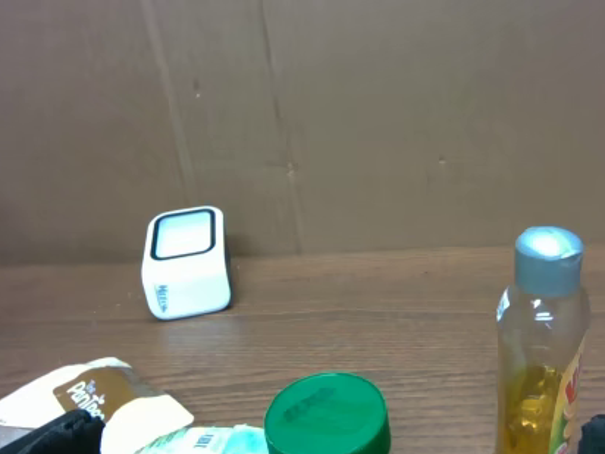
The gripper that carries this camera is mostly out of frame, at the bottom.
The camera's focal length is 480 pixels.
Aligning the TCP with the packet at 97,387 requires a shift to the left.
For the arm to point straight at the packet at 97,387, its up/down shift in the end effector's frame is 0.171 m down.
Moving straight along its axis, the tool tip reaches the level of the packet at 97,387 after 0.223 m.
